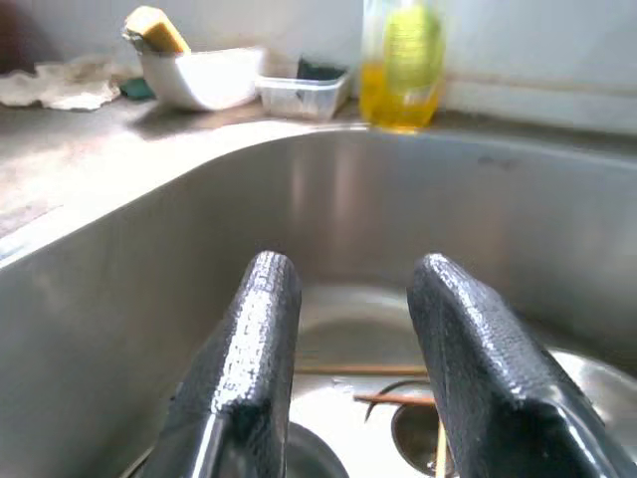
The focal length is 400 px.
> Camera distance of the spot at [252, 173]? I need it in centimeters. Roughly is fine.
Estimated at 35 cm.
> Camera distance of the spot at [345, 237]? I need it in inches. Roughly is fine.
Looks like 16 in.
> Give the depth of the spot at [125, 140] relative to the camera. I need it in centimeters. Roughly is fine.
Around 36 cm.
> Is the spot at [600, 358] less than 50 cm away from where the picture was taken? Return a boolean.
true
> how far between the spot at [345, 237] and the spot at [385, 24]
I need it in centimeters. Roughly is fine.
Straight line: 20 cm.
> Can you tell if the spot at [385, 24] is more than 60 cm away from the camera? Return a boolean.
false
